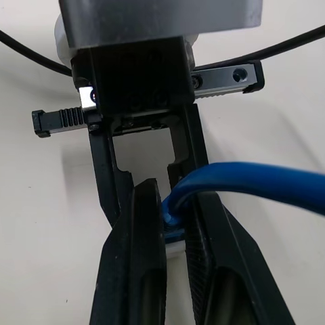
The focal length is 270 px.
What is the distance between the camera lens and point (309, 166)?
19.0 cm

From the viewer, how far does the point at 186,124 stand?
4.50 inches

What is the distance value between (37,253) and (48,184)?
0.042 m

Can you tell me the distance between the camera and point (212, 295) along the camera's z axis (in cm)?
6.4

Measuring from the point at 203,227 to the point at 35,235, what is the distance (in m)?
0.117

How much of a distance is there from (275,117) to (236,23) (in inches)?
6.09

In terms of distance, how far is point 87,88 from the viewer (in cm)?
10.8

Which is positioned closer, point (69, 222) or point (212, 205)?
point (212, 205)

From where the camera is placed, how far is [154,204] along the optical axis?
0.075 metres

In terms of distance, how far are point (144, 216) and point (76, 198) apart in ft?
0.336

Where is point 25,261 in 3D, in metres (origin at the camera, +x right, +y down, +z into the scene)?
(-0.075, 0.054, 0.140)

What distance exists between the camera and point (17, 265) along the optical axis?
0.139m

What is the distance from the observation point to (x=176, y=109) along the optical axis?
0.109 metres

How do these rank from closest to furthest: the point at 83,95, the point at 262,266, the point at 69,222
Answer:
the point at 262,266
the point at 83,95
the point at 69,222

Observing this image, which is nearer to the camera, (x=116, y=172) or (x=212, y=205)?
(x=212, y=205)

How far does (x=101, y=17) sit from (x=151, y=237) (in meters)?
0.054

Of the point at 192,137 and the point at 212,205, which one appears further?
the point at 192,137

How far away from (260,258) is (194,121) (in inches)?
2.55

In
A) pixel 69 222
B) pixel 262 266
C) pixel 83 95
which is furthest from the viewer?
pixel 69 222

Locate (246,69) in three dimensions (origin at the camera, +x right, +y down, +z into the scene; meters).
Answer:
(0.038, -0.042, 0.124)

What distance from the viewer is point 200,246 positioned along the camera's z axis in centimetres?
6.7

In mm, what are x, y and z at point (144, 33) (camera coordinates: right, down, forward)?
(-4, -31, 64)

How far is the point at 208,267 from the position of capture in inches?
2.46
